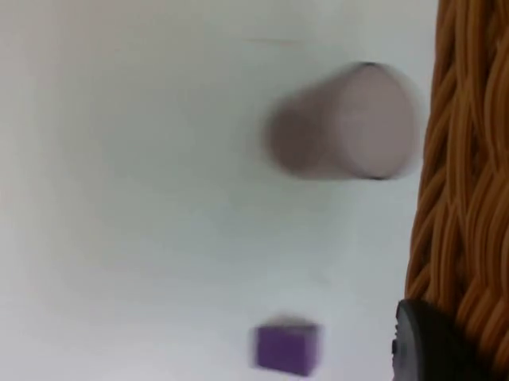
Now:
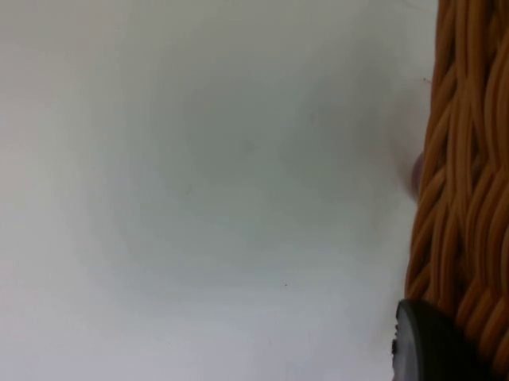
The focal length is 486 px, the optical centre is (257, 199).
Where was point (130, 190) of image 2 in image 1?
out of view
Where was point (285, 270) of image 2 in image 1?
[159, 263]
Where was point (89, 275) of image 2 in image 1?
out of view
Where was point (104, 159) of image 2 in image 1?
out of view
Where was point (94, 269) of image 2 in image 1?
out of view
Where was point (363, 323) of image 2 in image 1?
[259, 300]
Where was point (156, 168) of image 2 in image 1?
out of view
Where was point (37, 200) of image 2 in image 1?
out of view
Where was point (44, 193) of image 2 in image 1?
out of view
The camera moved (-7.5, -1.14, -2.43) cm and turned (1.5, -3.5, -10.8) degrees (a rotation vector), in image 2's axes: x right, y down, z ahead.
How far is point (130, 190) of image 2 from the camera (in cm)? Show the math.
In image 1: out of view, so can't triangulate
Depth by eye ~ 31.4 cm
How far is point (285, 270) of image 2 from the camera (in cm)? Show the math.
In image 1: (159, 263)
Lens distortion: small
With the camera's turn undone = (159, 263) rotated by (-1.5, 3.5, 10.8) degrees = (178, 259)
Shift in x = 178 - 285 = -107 px
Pixels from centre = 178 - 257 = -79 px
Depth = (focal length * move right - pixels from centre * move ahead) / shift = (486 * (-7.5) - (-79) * (-2.43)) / (-107) = (-3645 - 191.97) / (-107) = -3836.97 / (-107) = 35.9 cm
